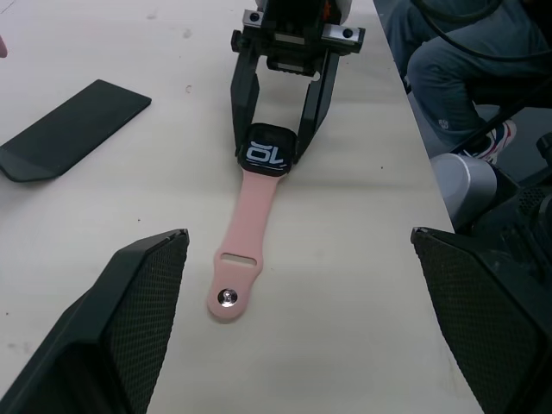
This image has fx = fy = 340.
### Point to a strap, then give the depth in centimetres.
x=246, y=258, 19.0 cm

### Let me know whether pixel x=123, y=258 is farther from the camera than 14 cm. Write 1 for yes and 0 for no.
0

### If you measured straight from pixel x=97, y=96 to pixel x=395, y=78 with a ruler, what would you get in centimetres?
About 25.3 cm

